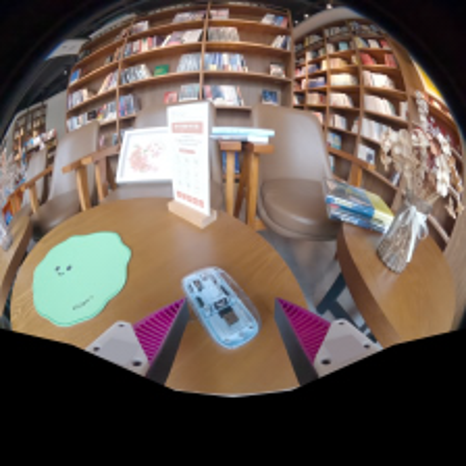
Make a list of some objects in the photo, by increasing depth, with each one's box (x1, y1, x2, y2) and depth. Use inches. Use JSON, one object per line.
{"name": "white menu sign", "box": [166, 102, 210, 216], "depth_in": 10.0}
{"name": "stack of books", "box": [322, 179, 393, 233], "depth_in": 14.8}
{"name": "stack of books", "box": [210, 127, 275, 144], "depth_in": 22.3}
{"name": "brown leather chair", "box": [102, 104, 223, 210], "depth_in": 29.9}
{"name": "brown leather chair", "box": [252, 104, 339, 241], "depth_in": 30.0}
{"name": "framed picture", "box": [116, 127, 173, 183], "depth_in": 30.1}
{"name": "stack of books", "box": [204, 85, 243, 106], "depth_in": 52.6}

